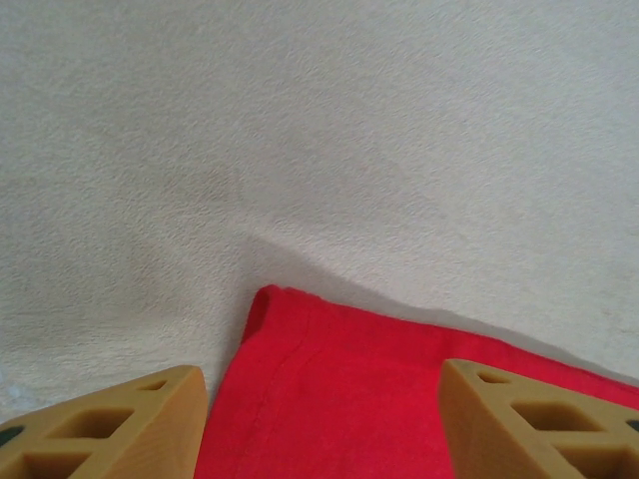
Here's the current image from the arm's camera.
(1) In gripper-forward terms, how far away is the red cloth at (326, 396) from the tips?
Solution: 2.2 centimetres
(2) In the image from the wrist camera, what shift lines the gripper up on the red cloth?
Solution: 0.3 centimetres right, 3.1 centimetres down
